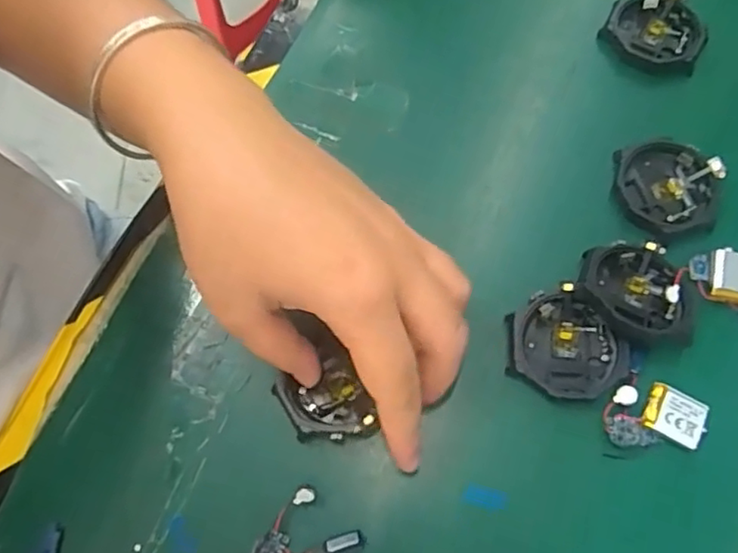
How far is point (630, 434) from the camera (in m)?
0.253
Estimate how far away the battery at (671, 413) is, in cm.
25.8
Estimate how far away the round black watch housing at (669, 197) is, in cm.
29.8
